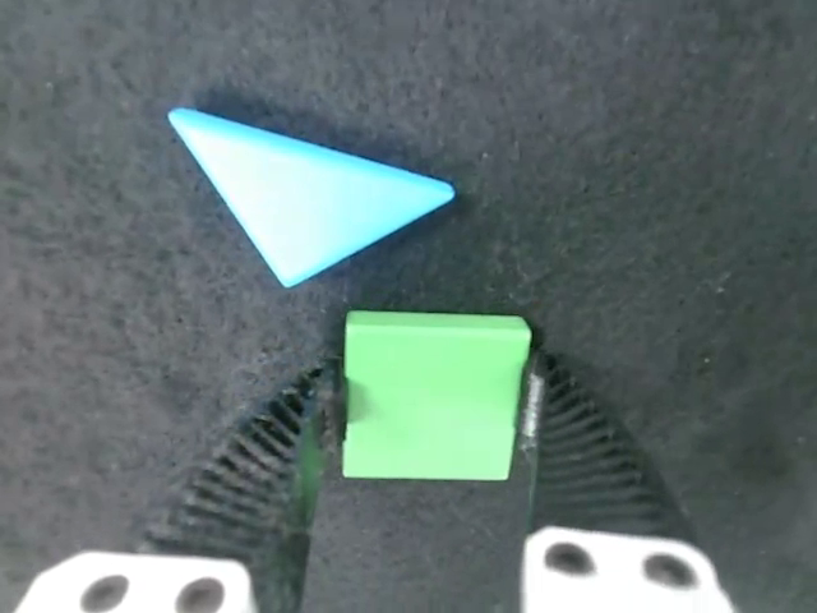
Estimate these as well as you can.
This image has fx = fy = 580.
To grasp the green square, the gripper must open about 3.3 centimeters.
The light blue triangle has a depth from the camera of 9.7 centimeters.
The light blue triangle near (308, 197) lies at a distance from the green square near (434, 414) of about 4.9 centimeters.
